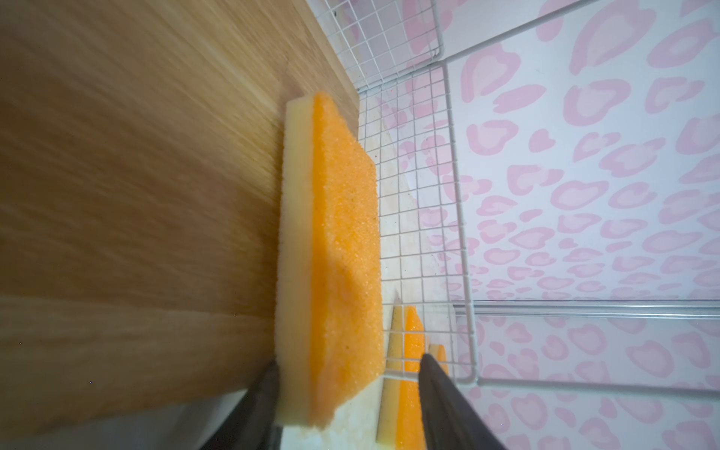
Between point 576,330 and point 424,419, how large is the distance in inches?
31.90

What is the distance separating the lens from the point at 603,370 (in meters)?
0.59

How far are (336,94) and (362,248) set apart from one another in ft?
0.35

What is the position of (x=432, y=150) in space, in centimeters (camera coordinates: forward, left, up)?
(39.0, -12.7, 10.8)

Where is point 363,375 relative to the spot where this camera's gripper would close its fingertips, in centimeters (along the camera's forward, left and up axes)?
(1.7, -0.7, -1.1)

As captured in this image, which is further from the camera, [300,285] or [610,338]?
[610,338]

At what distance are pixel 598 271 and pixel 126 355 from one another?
0.78 meters

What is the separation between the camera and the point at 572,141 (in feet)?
1.13

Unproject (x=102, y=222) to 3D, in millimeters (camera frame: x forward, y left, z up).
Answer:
(57, 56, 1)

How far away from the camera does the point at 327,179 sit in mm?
100

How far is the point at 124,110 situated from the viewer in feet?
0.21

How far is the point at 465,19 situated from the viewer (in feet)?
0.87

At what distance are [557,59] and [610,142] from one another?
0.15m

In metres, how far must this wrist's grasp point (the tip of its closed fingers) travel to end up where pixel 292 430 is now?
0.06

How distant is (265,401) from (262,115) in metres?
0.10

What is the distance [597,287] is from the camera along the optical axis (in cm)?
59.7

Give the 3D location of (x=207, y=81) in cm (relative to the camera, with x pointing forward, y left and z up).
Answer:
(8.5, 4.8, 4.5)

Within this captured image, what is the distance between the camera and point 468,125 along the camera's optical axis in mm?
351

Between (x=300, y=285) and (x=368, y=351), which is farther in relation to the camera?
(x=368, y=351)

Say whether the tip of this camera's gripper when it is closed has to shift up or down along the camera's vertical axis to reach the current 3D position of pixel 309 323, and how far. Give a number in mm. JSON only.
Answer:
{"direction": "up", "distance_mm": 19}

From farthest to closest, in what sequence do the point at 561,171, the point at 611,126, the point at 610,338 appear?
the point at 610,338
the point at 561,171
the point at 611,126

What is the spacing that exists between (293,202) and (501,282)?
0.71 meters

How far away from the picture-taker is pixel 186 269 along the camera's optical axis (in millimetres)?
72

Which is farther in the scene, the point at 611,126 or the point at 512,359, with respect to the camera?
the point at 512,359

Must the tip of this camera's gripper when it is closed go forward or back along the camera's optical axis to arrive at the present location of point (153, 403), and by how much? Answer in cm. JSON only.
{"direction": "back", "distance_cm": 3.2}

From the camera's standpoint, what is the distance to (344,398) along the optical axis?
0.314 feet

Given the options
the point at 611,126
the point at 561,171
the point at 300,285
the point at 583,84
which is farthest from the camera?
the point at 561,171
